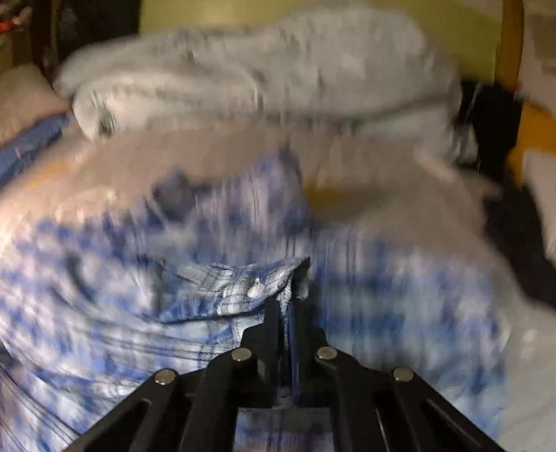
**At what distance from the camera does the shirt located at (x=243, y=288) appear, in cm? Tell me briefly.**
The distance from the camera to the shirt located at (x=243, y=288) is 18.0 cm.

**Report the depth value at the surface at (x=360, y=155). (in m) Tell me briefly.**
Along the camera's viewing axis, the surface at (x=360, y=155) is 0.416 m out.

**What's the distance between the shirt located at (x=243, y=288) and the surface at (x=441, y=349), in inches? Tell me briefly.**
Going straight from the shirt located at (x=243, y=288) to the surface at (x=441, y=349) covers 6.3 in.

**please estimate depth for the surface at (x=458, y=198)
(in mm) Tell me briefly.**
Relative to the camera, the surface at (x=458, y=198) sits at a depth of 319 mm.

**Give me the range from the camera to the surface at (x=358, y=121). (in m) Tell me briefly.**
The camera is separated from the surface at (x=358, y=121) by 0.474 m.

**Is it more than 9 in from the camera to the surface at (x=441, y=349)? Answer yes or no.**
no

